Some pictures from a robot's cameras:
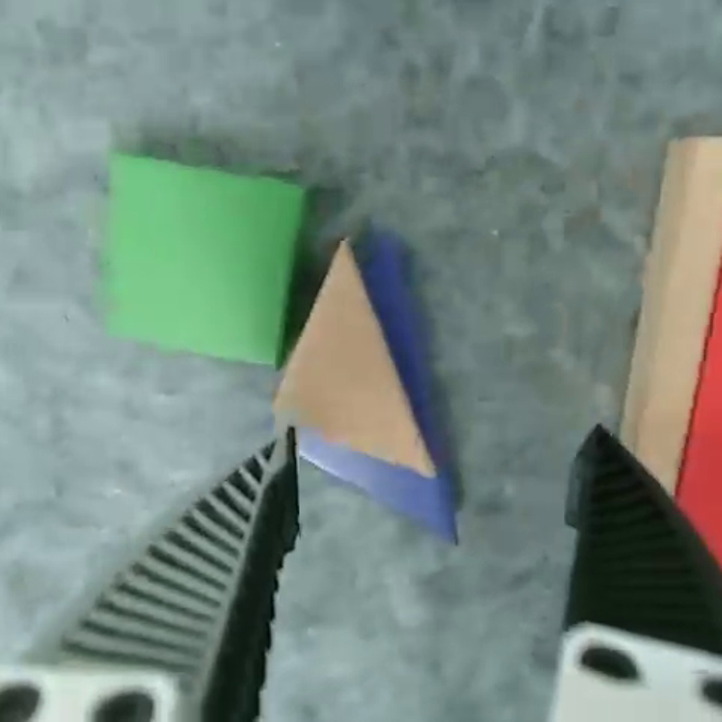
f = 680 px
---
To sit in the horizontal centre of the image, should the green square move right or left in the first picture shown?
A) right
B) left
A) right
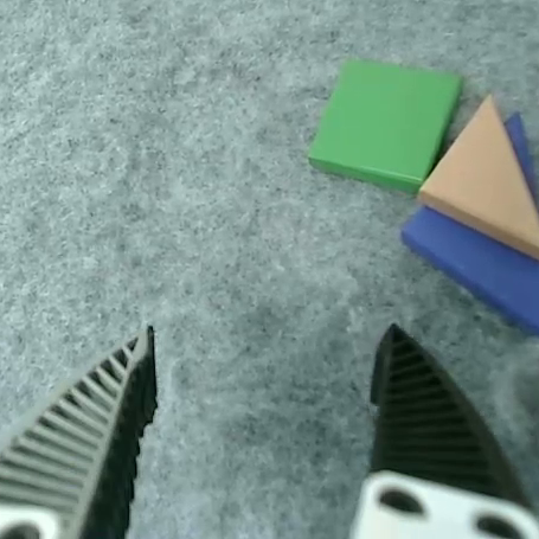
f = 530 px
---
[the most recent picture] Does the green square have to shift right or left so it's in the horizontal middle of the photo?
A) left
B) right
A) left
